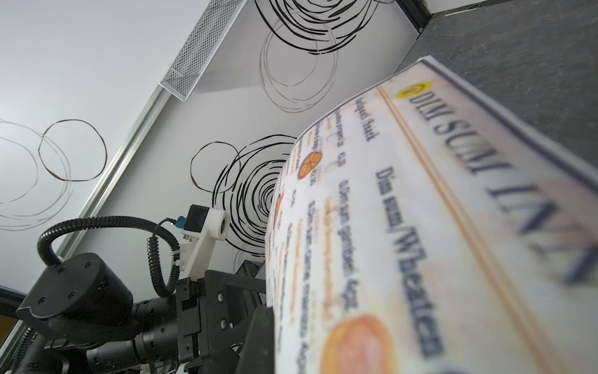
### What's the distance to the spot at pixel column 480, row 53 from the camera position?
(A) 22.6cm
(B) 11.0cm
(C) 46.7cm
(C)

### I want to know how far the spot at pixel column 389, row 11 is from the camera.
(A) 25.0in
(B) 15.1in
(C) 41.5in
(A)

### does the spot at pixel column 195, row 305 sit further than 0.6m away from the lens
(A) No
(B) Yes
(A)

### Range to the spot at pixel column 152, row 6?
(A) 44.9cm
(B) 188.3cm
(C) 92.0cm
(A)

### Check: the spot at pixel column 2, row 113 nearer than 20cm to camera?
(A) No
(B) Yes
(A)

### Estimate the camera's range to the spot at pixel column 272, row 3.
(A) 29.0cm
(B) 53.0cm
(B)

